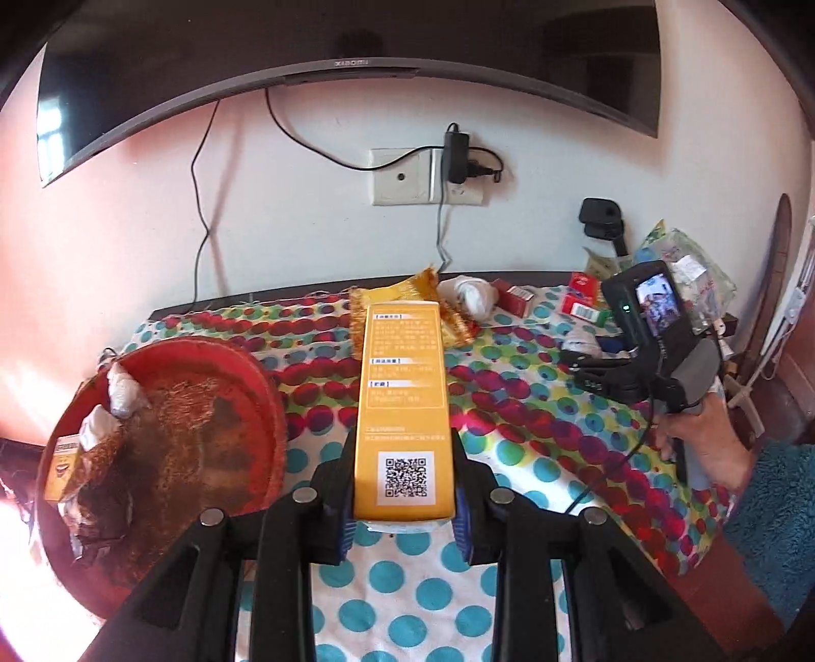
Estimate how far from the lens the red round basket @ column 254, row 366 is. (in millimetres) 276 mm
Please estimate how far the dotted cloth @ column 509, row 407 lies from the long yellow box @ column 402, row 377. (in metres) 0.214 m
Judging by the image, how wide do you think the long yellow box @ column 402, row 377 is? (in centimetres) 3.0 cm
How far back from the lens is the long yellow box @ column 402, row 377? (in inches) 4.4 in
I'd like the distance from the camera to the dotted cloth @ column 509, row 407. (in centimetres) 29.2 cm
